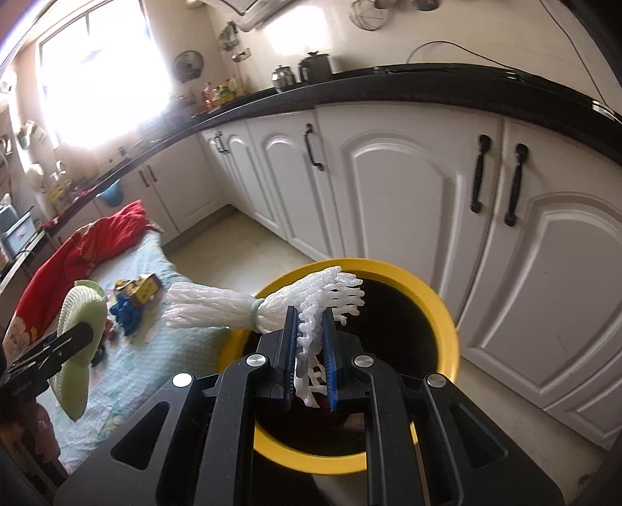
**Question:** I want to know how far pixel (341,404) is from the camera. In centimeters, please. Reply in plain English.
**Answer:** Seen from the camera, pixel (341,404) lies at a depth of 6.5 cm.

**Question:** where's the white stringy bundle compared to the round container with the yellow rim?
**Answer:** it's held by the gripper over the open top of the container.

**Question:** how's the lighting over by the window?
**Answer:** very bright and blown out

**Question:** From the camera's point of view, which is nearer: the yellow bin at (447,323) or pixel (144,135)? Reply in plain English.
**Answer:** For the yellow bin at (447,323) versus pixel (144,135), closer to the camera is the yellow bin at (447,323).

**Question:** distance the yellow bin at (447,323) and pixel (451,296)
In centimeters, please. Reply in plain English.
**Answer:** The direct distance between the yellow bin at (447,323) and pixel (451,296) works out to 29.0 cm.

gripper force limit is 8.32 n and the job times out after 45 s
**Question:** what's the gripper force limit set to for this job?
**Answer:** 8.32 n

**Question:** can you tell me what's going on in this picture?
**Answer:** a black gripper is holding a white stringy bundle over a black bin with a yellow rim in a kitchen with white cabinets and a dark countertop.

